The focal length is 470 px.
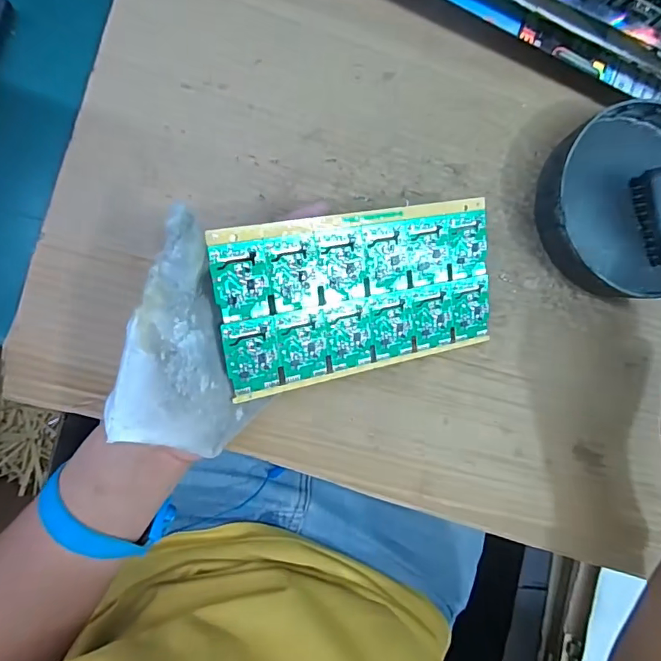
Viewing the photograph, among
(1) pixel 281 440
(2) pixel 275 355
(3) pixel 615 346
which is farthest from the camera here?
(3) pixel 615 346

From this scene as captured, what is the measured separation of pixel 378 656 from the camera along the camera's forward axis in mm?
329

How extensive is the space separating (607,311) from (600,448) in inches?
3.94

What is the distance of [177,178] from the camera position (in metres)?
0.30

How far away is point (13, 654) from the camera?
0.30m

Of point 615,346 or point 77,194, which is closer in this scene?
point 77,194

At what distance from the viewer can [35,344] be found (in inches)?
11.46

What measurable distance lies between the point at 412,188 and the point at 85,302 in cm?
22.7

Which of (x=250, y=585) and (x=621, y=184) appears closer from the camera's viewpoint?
(x=621, y=184)

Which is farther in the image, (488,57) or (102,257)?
(488,57)

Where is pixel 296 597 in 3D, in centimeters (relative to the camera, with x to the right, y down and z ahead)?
(-2.5, 19.7, 36.0)

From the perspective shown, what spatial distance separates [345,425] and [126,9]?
0.30 metres

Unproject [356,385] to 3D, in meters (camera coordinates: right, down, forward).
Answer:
(0.017, 0.035, 0.313)

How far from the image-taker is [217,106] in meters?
0.30

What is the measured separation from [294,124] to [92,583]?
34.3cm

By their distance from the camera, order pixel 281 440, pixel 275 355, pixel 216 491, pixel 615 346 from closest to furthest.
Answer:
pixel 275 355, pixel 281 440, pixel 615 346, pixel 216 491

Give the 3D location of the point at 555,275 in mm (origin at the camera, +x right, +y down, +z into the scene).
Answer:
(166, -41, 341)

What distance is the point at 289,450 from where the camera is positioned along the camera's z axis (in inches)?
12.32

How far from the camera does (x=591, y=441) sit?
1.118 feet

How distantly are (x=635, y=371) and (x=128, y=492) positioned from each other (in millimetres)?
352

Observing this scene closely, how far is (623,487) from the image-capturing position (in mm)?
345

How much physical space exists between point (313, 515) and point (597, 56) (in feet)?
1.51

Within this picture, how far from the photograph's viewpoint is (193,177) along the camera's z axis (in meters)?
0.30
